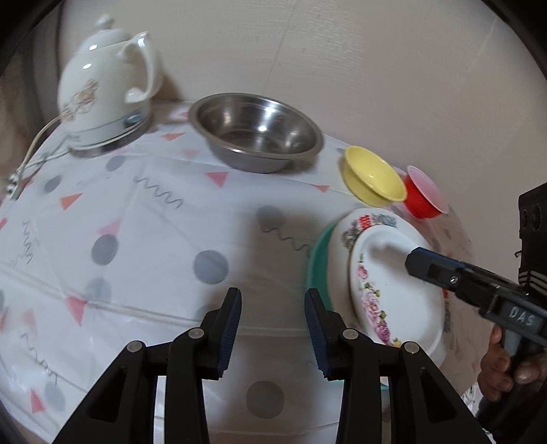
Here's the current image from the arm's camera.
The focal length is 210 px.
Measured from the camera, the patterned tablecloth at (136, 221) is 0.168 m away.
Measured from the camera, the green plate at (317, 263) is 0.179 m away.
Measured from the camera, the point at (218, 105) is 0.245 m away.
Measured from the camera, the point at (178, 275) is 0.158 m away.
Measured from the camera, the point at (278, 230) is 0.211 m away.
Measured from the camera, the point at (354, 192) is 0.280 m away.
